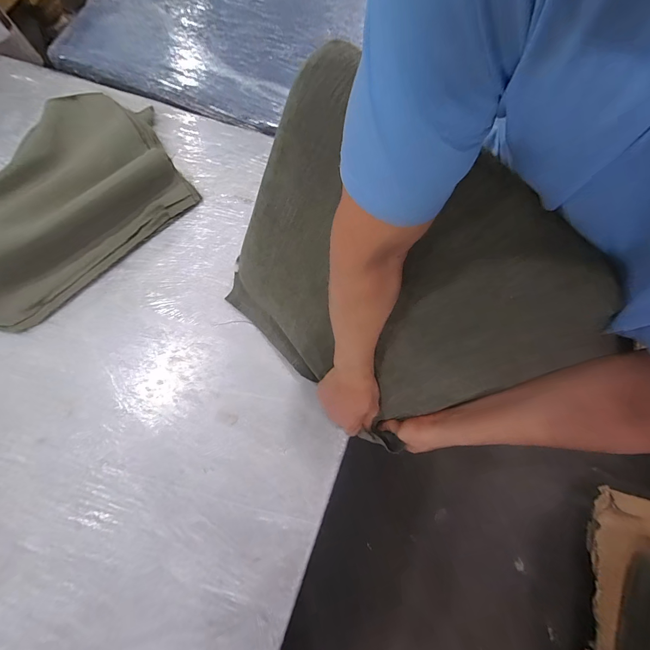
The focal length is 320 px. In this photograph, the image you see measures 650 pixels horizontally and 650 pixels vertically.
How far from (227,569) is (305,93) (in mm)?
680

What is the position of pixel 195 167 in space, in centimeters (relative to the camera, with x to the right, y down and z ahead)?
(-28.7, -34.9, 70.6)

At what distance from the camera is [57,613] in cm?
49.1

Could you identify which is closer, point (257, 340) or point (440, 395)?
point (440, 395)

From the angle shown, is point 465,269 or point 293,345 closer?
point 465,269

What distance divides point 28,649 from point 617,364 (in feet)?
2.924

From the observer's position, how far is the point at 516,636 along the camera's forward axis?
995mm

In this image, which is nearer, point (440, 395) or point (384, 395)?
point (440, 395)

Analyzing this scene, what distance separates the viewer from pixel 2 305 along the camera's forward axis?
0.596 m

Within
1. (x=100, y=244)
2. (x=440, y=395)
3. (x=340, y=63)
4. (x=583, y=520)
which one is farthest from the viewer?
(x=583, y=520)

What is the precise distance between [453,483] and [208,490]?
3.574ft

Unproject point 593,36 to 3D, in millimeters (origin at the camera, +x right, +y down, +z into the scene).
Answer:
(115, -124, 137)

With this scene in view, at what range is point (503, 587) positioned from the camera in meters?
1.064

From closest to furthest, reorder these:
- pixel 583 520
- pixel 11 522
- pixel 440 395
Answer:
pixel 440 395 < pixel 11 522 < pixel 583 520

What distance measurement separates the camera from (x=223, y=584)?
1.644 feet

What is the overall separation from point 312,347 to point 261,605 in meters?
0.412

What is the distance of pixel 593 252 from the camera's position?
29.2 centimetres

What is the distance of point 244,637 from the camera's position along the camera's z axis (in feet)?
1.594

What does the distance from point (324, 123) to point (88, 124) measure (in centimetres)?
62.9

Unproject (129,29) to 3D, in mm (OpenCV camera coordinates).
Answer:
(-492, -746, 803)

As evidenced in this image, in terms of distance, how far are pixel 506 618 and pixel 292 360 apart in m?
1.186

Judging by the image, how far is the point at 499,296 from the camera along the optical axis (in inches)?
13.52

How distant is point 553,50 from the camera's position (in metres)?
0.146
